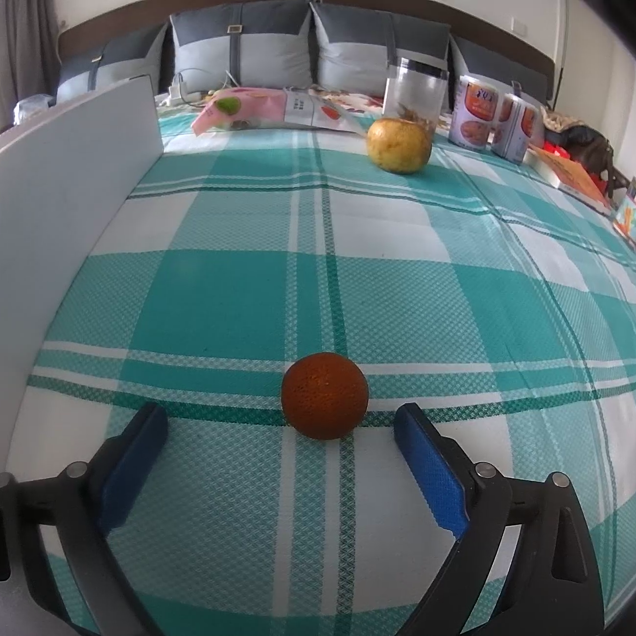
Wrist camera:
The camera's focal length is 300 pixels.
Q: If a level laser beam moves upward across the image from its bottom, which of the larger yellow-green fruit at (400, 146) or the small orange fruit at (324, 395) does it cross first?
A: The small orange fruit.
Q: Which of the larger yellow-green fruit at (400, 146) or the small orange fruit at (324, 395) leaves more empty space between itself and the bottom of the image?
A: The larger yellow-green fruit.
Q: If the lens is focused on the small orange fruit at (324, 395), should I tell the photographer to turn the focus farther or nearer to sharpen the larger yellow-green fruit at (400, 146)?
A: Farther.
Q: Would the small orange fruit at (324, 395) need a longer hook than the larger yellow-green fruit at (400, 146) to pull it in to the camera?
A: No.
